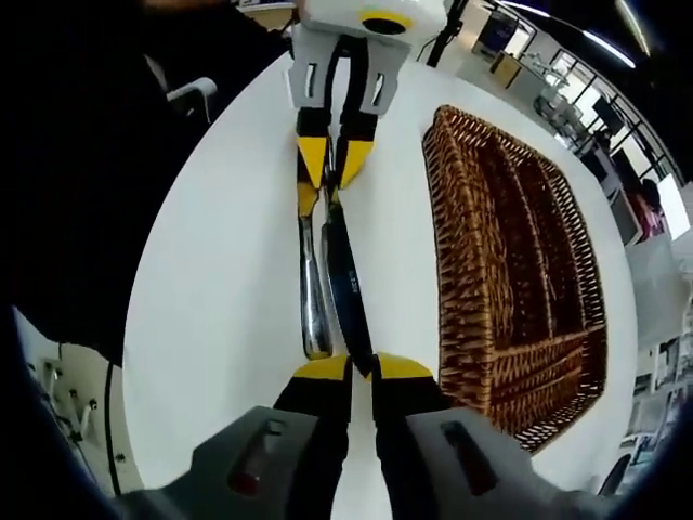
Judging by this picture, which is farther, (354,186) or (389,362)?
(354,186)

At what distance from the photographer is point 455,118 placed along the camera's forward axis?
223 millimetres

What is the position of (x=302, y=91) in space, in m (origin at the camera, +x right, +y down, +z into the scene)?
(-0.038, -0.110, 0.124)

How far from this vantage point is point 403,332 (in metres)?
0.161

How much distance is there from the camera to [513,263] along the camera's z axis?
187mm

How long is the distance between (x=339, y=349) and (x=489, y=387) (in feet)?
0.330

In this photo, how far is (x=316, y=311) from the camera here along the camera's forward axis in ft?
0.494

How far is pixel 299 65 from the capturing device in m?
0.111

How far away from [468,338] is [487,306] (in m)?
0.025

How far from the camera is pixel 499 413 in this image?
0.455ft

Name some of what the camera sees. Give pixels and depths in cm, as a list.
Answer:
- darker knife (347, 287): 14.2 cm

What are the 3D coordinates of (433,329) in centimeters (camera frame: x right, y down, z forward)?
(5.8, 6.0, 16.6)

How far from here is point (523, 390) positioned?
149mm

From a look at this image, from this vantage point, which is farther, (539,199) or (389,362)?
(539,199)

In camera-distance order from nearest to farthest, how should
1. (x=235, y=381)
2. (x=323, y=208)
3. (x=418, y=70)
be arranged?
(x=235, y=381) < (x=323, y=208) < (x=418, y=70)

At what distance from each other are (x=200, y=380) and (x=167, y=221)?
0.136m

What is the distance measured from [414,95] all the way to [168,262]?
1.327 feet

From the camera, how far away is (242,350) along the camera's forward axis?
0.428ft
